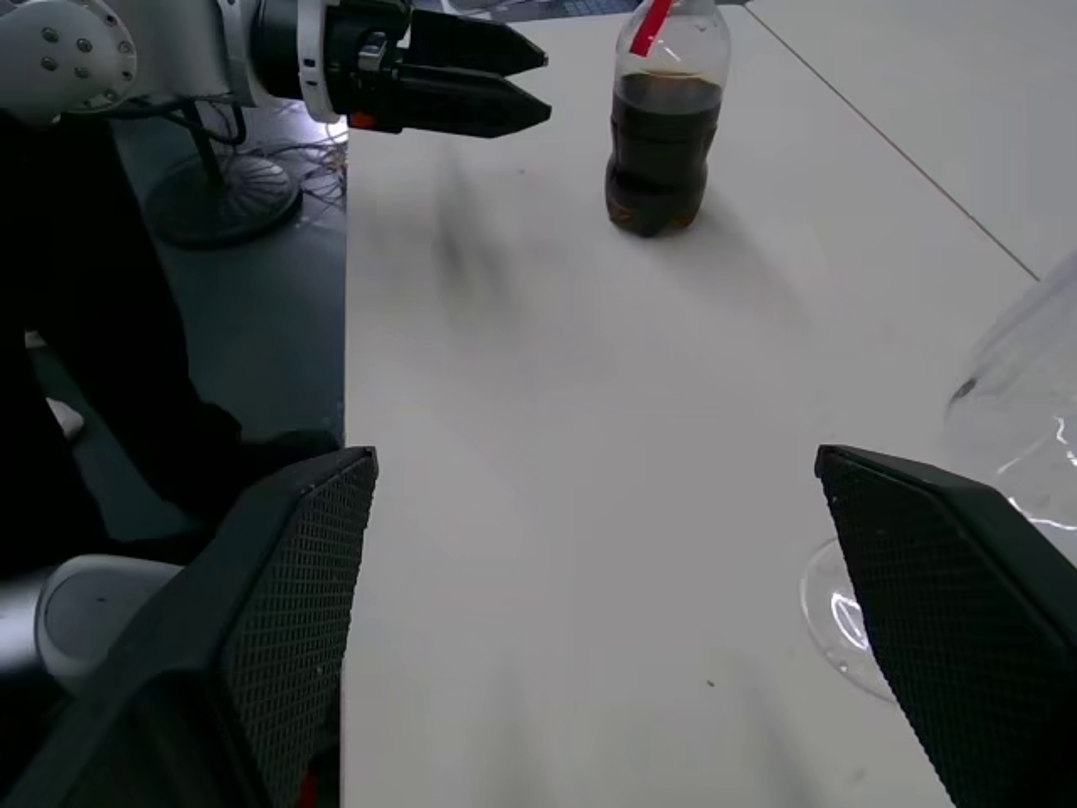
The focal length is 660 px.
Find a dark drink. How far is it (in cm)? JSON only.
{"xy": [663, 122], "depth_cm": 34.9}
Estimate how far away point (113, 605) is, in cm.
35.9
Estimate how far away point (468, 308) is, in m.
0.357
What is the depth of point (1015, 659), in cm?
6.2
